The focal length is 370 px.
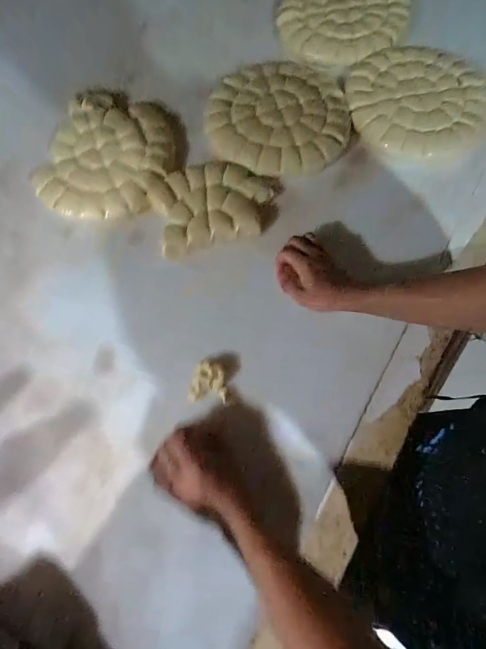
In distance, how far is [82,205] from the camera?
63.3cm

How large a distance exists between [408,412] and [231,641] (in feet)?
1.198

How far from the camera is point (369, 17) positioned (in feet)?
2.350

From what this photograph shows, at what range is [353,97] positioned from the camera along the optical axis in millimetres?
680

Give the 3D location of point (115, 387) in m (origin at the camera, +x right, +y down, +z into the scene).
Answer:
(-0.186, 0.091, 0.535)

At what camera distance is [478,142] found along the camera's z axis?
67.0 cm

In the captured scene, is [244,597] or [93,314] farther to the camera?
[93,314]

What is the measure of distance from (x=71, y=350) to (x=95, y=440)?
14.1 centimetres

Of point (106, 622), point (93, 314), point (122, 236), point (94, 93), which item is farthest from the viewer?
point (94, 93)

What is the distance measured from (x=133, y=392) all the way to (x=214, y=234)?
27.7cm

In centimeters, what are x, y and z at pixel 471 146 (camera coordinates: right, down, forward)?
(41.8, -32.5, 67.3)

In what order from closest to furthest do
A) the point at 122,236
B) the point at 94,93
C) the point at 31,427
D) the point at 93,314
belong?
the point at 31,427, the point at 93,314, the point at 122,236, the point at 94,93

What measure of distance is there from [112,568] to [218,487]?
0.562ft

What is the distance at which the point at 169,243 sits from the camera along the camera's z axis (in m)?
0.596

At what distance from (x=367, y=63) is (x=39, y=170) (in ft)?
2.133

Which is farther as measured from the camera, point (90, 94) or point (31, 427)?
point (90, 94)

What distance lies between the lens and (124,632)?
44.5 cm

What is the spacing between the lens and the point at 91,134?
65.4cm

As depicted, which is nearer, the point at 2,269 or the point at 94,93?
the point at 2,269

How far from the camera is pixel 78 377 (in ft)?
1.756

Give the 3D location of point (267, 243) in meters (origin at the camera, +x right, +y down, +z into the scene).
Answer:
(0.042, -0.137, 0.627)

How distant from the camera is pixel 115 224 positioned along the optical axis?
2.061ft

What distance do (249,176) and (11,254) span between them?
16.53 inches
